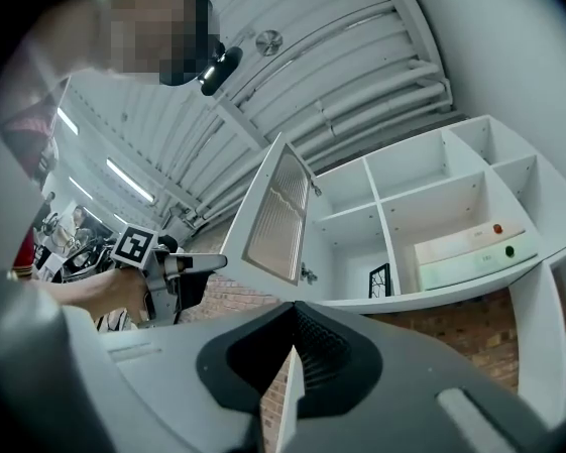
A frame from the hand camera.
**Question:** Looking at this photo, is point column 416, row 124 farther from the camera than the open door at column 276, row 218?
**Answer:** yes

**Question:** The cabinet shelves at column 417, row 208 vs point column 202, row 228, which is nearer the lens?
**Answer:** The closer one is the cabinet shelves at column 417, row 208.

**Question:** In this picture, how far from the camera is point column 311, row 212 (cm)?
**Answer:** That's 65.6 centimeters.

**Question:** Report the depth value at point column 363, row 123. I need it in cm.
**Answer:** It's about 97.6 centimeters away.

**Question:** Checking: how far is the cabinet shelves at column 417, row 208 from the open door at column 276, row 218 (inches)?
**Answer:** Roughly 19.6 inches in a straight line.

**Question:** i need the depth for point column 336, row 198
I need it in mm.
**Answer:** Maybe 865 millimeters.

